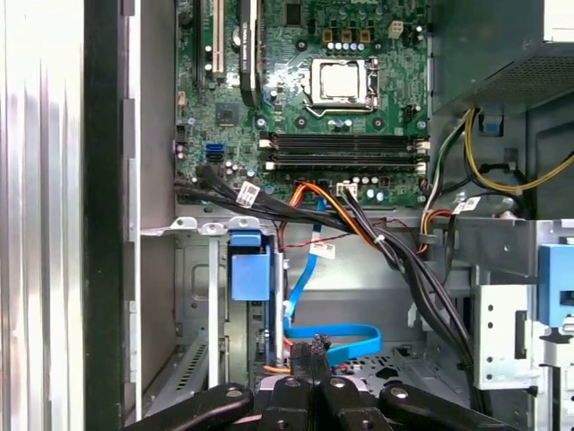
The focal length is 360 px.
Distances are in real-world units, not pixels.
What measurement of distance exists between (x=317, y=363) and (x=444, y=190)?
272mm

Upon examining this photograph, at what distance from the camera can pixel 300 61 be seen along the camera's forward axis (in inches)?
13.43

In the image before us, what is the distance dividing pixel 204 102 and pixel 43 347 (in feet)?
0.96

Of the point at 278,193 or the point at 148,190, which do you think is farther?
the point at 278,193

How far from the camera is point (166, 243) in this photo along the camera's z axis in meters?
0.33

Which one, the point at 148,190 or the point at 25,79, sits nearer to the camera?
the point at 148,190

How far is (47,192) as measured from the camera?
0.35 m

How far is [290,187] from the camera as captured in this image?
1.117 feet

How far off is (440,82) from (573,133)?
0.395 feet

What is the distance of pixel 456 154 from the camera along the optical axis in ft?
1.16

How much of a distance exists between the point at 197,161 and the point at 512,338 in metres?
0.28

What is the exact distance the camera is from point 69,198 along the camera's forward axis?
353 millimetres

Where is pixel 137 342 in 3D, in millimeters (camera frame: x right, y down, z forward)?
(-80, 66, 190)

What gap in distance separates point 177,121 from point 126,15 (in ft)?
0.50

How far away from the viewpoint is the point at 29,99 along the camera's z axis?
0.35 m

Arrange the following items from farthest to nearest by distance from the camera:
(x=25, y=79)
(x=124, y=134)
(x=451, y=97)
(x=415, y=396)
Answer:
1. (x=25, y=79)
2. (x=451, y=97)
3. (x=124, y=134)
4. (x=415, y=396)

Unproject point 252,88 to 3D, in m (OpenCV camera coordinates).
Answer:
(-0.026, -0.102, 0.274)

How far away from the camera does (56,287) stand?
0.35 m

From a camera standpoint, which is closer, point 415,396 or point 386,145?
point 415,396

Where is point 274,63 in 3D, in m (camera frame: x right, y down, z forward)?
(-0.011, -0.151, 0.341)

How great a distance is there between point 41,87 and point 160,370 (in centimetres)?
29.9

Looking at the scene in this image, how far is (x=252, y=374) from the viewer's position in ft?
0.68

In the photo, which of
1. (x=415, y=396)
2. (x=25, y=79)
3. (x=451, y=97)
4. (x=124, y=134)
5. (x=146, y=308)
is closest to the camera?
(x=415, y=396)
